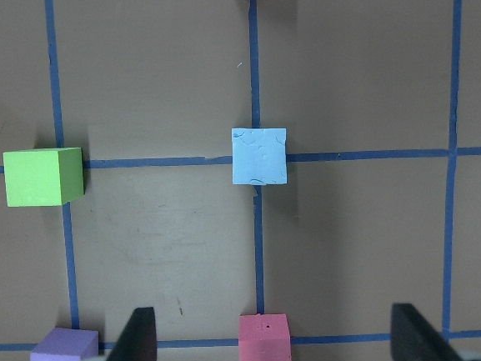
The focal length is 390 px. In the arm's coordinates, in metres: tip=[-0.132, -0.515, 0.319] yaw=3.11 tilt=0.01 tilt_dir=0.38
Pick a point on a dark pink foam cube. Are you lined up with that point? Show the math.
Dark pink foam cube: pixel (266, 340)
Going straight down, the gripper lands at: (253, 192)
Error right in the image ≈ 0.012 m
Error up in the image ≈ -0.162 m
Image right, in the arm's axes = (cos(yaw), sin(yaw)) = (cos(3.11), sin(3.11)) = (-1.000, 0.032)
Image up, in the arm's axes = (-sin(yaw), cos(yaw)) = (-0.032, -1.000)
Move = error right × image right + error up × image up = 0.012 × (-1.000, 0.032) + (-0.162) × (-0.032, -1.000) = (-0.007, 0.162) m
Goal = tip + move = (-0.132, -0.515) + (-0.007, 0.162) = (-0.139, -0.353) m
Length of the move = √((-0.007)² + 0.162²) = 0.162 m
Lined up (within 0.02 m)? 0.162 ≥ 0.02, so no
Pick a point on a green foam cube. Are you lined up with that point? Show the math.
Green foam cube: pixel (43, 175)
Going straight down, the gripper lands at: (253, 192)
Error right in the image ≈ -0.224 m
Error up in the image ≈ 0.031 m
Image right, in the arm's axes = (cos(yaw), sin(yaw)) = (cos(3.11), sin(3.11)) = (-1.000, 0.032)
Image up, in the arm's axes = (-sin(yaw), cos(yaw)) = (-0.032, -1.000)
Move = error right × image right + error up × image up = -0.224 × (-1.000, 0.032) + 0.031 × (-0.032, -1.000) = (0.223, -0.038) m
Goal = tip + move = (-0.132, -0.515) + (0.223, -0.038) = (0.091, -0.553) m
Length of the move = √(0.223² + (-0.038)²) = 0.226 m
Lined up (within 0.02 m)? 0.226 ≥ 0.02, so no
